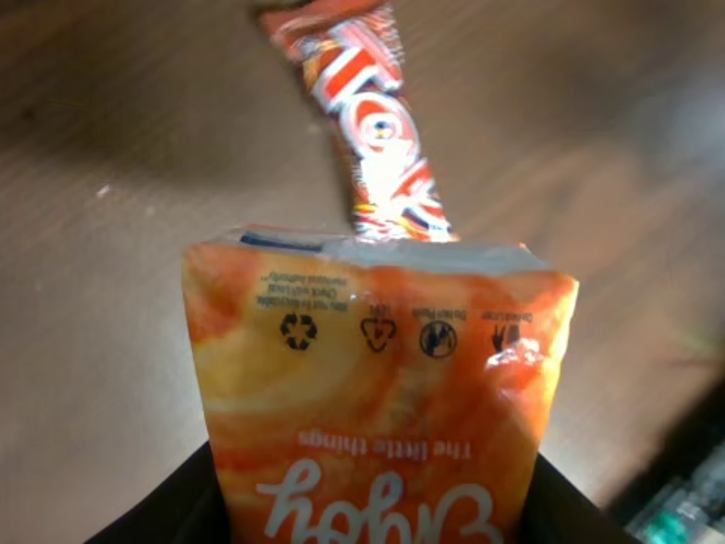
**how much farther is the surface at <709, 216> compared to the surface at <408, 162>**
0.103 meters.

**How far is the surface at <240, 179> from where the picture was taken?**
Its depth is about 0.208 meters.

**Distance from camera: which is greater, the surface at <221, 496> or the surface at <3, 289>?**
The surface at <3, 289>, by depth.

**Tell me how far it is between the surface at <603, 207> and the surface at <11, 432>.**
Looks like 0.304 meters.

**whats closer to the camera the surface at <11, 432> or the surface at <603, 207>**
The surface at <11, 432>, by the look of it.

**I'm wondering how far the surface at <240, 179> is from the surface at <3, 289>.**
Around 0.098 meters, point to point.

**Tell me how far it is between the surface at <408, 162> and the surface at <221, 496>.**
Close to 0.155 meters.

